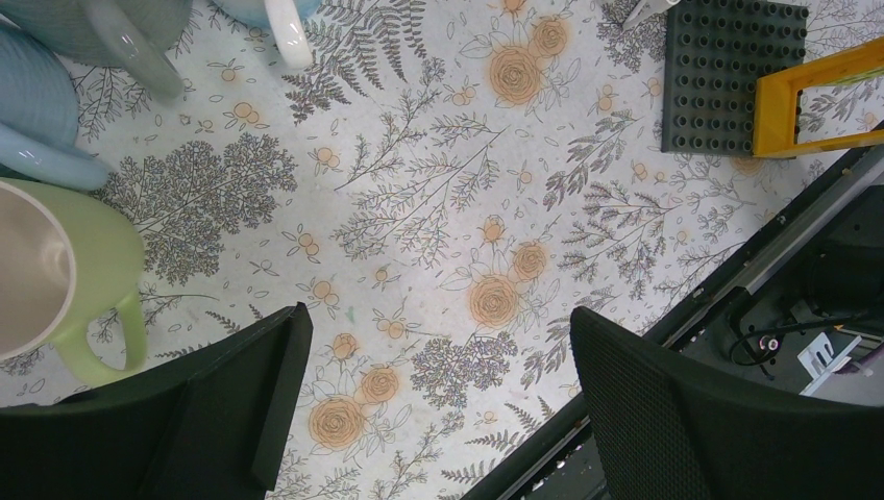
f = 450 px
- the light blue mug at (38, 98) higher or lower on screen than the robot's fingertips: Higher.
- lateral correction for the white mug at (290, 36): Left.
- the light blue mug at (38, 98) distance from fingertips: 26 centimetres.
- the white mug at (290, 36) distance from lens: 23 centimetres.
